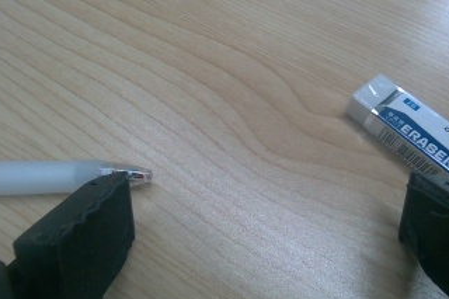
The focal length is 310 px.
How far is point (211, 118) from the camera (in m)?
0.122
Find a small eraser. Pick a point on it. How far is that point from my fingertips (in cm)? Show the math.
Where the fingertips would meet: at (263, 185), depth ≈ 11.2 cm
Small eraser: at (435, 146), depth ≈ 10.4 cm
Ahead = object depth - fingertip depth = 10.4 - 11.2 = -0.8 cm
Right of the fingertips ≈ 5.9 cm
Down from the fingertips ≈ -1.4 cm
Total distance = √(ahead² + right² + down²) = √((-0.8)² + 5.9² + (-1.4)²) = 6.1 cm
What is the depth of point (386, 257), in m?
0.097
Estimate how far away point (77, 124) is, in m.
0.121
